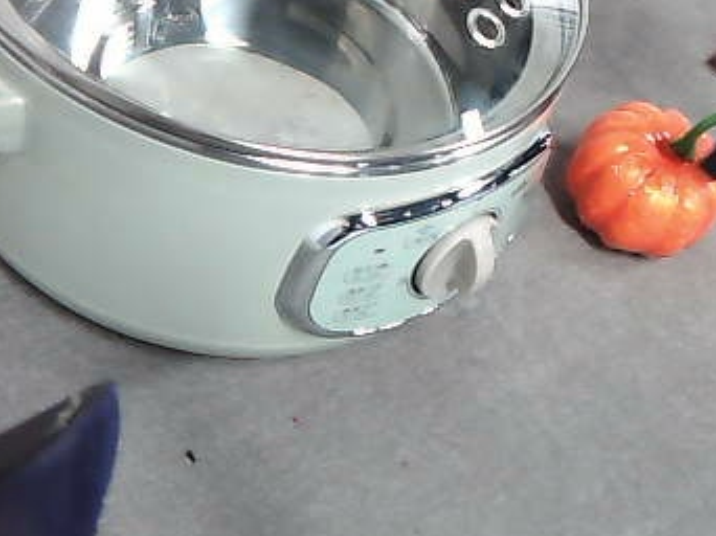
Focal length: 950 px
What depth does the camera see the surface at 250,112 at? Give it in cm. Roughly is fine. Somewhere near 47 cm.
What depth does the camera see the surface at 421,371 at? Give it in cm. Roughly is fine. Somewhere near 42 cm.
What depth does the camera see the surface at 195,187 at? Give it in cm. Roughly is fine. Somewhere near 30 cm.
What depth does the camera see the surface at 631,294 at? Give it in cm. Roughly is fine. Somewhere near 48 cm.
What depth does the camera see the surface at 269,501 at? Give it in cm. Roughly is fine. Somewhere near 38 cm.
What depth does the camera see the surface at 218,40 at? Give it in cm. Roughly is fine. Somewhere near 49 cm.
